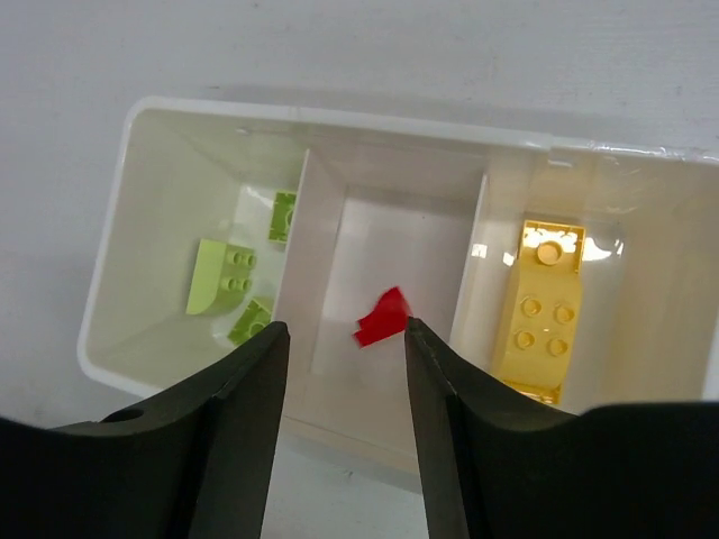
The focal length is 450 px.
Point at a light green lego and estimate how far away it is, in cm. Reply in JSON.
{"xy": [220, 285], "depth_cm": 26.7}
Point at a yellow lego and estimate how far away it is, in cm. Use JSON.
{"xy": [543, 302], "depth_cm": 21.5}
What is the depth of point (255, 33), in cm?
31.2
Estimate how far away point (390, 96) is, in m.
0.281
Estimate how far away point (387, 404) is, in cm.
26.6
